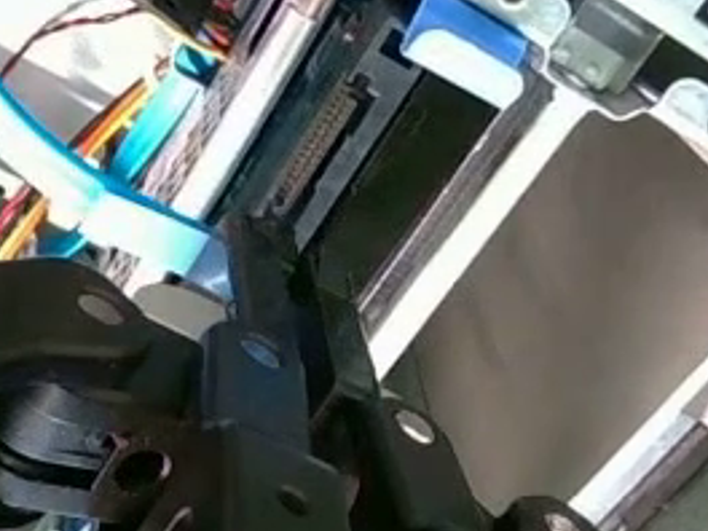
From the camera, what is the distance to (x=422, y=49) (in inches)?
5.79

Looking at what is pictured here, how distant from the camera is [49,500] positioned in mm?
109

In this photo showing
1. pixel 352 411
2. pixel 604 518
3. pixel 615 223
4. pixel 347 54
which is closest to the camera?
pixel 352 411

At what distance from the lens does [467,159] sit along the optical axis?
0.540 ft

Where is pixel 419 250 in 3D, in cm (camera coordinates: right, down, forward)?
(1.0, -0.2, 17.0)

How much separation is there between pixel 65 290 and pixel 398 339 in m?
0.07

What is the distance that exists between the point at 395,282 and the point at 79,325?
0.240 ft

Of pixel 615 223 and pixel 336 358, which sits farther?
pixel 615 223

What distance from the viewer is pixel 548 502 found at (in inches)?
4.95

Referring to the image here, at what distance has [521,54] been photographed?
0.15 metres

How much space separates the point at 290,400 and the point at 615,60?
72mm

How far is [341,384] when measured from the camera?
13.1 centimetres

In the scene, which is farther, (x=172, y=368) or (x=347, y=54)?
(x=347, y=54)

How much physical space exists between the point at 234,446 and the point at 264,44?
8.7 centimetres

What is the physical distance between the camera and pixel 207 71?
0.22 meters

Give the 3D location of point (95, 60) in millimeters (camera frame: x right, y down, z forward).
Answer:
(-74, -59, 302)

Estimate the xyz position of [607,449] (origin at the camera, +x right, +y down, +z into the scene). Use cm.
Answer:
(4.5, 3.3, 19.7)

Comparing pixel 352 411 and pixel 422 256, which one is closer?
pixel 352 411

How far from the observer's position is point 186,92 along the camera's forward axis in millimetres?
224

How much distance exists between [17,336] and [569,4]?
0.09 metres

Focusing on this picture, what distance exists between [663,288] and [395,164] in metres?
0.07

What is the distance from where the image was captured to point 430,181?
0.17 meters

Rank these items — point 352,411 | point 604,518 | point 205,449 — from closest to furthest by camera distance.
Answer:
point 205,449 → point 352,411 → point 604,518
